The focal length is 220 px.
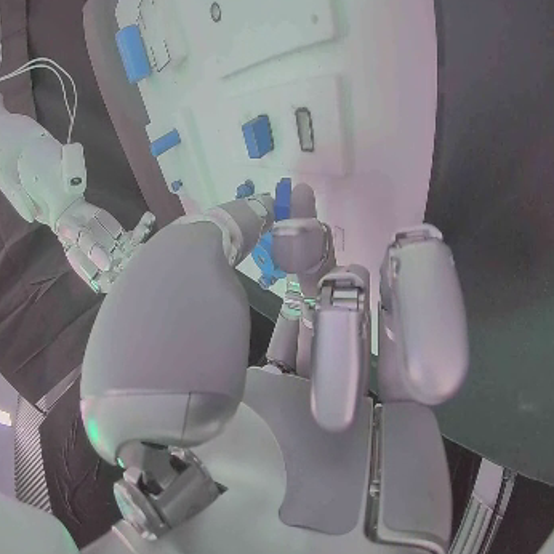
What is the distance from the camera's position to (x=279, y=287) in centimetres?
28.8

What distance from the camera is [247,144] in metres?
0.14

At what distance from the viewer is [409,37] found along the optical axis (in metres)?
0.07

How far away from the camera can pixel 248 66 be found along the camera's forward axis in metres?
0.12

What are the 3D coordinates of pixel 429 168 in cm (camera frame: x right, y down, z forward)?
(8.5, -4.4, 9.7)

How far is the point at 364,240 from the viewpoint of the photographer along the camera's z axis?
158 millimetres

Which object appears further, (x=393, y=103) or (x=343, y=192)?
(x=343, y=192)

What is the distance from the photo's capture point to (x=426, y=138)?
0.09m

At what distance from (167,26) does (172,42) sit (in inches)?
0.55

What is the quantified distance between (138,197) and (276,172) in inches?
46.20

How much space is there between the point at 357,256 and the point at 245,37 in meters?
0.16

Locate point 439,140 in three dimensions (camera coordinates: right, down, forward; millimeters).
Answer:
(88, -55, 89)

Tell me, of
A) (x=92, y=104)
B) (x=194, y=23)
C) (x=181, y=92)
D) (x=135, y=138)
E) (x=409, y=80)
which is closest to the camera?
(x=409, y=80)

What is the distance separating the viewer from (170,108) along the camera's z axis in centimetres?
22.5

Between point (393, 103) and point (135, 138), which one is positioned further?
point (135, 138)

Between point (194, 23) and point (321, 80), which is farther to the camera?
point (194, 23)

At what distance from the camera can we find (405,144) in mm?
98

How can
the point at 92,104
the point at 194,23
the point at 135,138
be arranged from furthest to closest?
the point at 92,104, the point at 135,138, the point at 194,23

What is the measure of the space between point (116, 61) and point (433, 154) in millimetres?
518

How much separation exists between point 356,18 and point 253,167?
0.14 metres

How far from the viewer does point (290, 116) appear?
0.13m

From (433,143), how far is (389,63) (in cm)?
3.9

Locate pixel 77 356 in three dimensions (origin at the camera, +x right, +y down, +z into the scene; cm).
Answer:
(-113.0, 40.7, 90.5)
